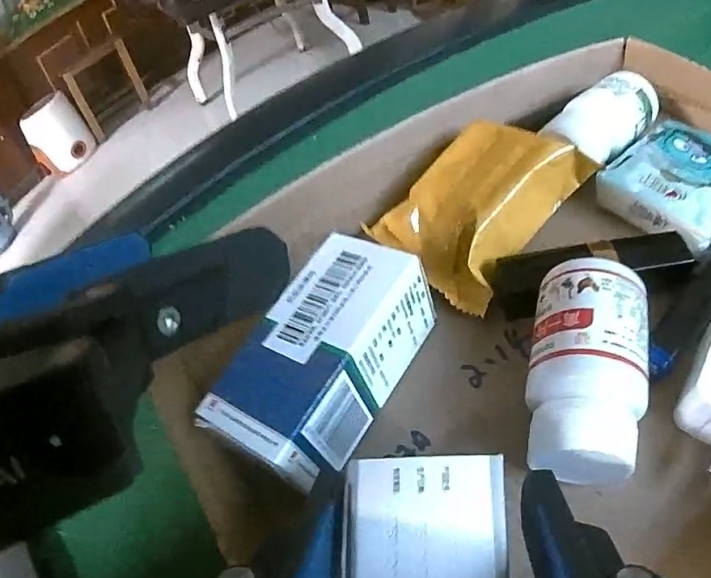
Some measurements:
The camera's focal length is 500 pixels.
(1) From where this photo was taken, how far away is pixel (211, 524) in cm? A rough figure will do.
Solution: 11 cm
(2) Give an estimate of the distance between pixel (528, 6) and pixel (175, 99). In cm, please. A rough figure will do.
Solution: 216 cm
(3) Which is nearer to the camera, would you say: pixel (434, 286) or pixel (583, 360)?
Solution: Pixel (583, 360)
(4) delta depth pixel (175, 99) vs pixel (63, 225) in cm? A rough figure will do.
Solution: 42 cm
(5) How far is pixel (90, 27) from me, looking through this camera in cm? A rough figure will do.
Solution: 194 cm
(6) If I'm looking through this camera, how far away is pixel (528, 6) in cm? A rough figure will do.
Solution: 36 cm
(7) Judging from the image, how far is pixel (211, 524) from pixel (63, 225) in cm? A rough figure will do.
Solution: 201 cm
